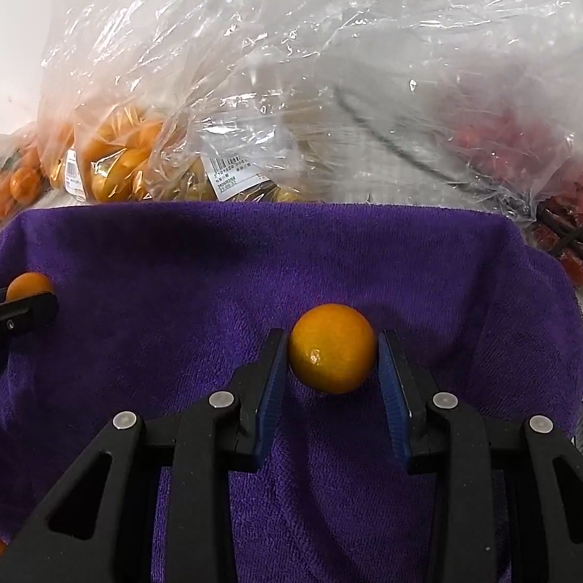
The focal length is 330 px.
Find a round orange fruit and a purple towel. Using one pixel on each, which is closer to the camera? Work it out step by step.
Round orange fruit: pixel (331, 341), depth ≈ 10.7 cm
Purple towel: pixel (169, 296), depth ≈ 15.3 cm
Depths: 10.7 < 15.3
Answer: round orange fruit
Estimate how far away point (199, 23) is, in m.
0.15
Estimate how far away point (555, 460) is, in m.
0.05
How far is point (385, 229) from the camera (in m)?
0.14
